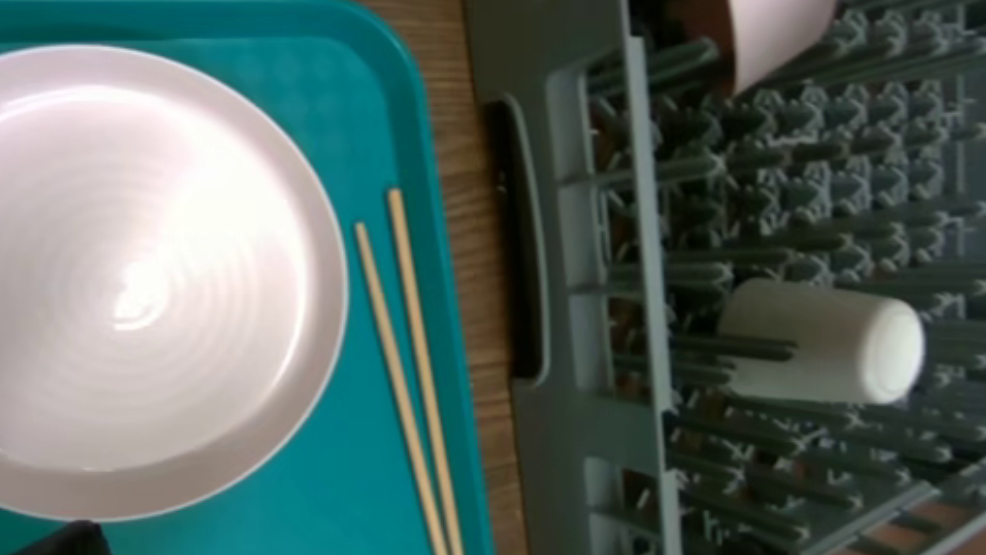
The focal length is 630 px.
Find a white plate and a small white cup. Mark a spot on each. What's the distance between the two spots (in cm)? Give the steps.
White plate: at (86, 257), depth ≈ 25.3 cm
Small white cup: at (853, 330), depth ≈ 32.8 cm
Offset across the image ≈ 36.3 cm
Depth offset = 32.8 - 25.3 = 7.5 cm
Straight-line distance = sqrt(offset across the image^2 + depth offset^2) = sqrt(36.3^2 + 7.5^2) = 37.1 cm
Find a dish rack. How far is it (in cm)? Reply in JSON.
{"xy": [835, 179], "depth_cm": 45.6}
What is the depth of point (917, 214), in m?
0.456
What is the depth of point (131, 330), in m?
0.262
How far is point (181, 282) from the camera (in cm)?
27.0
